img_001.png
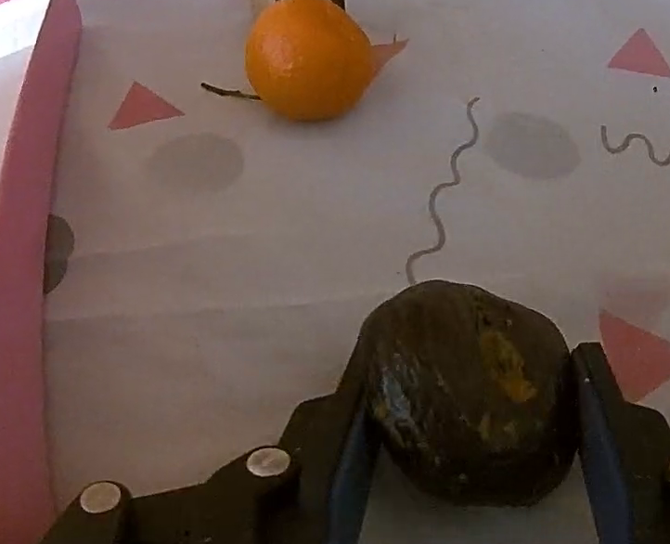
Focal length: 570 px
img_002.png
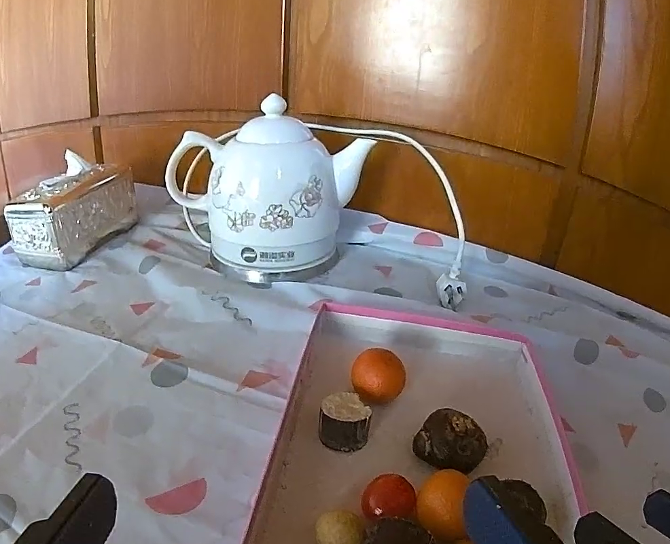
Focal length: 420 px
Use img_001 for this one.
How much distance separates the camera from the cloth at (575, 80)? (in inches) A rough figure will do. 7
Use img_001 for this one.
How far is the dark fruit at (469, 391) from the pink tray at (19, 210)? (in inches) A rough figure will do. 5
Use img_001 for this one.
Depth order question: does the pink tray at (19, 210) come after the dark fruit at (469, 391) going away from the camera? Yes
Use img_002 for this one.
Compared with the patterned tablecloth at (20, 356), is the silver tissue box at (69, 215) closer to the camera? No
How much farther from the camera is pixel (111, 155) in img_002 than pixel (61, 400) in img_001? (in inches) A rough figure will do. 21
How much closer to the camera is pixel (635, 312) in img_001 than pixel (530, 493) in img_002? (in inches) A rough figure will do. 3
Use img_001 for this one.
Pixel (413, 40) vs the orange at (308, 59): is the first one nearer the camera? No
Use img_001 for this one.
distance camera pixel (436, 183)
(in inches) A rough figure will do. 6
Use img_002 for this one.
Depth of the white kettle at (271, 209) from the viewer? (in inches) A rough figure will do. 16
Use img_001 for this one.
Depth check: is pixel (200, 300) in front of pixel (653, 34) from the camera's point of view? Yes
